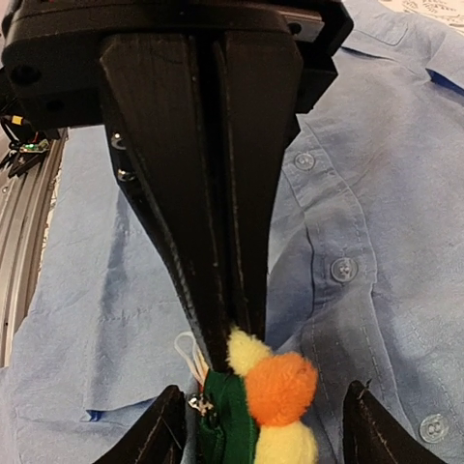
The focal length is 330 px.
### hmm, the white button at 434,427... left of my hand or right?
Right.

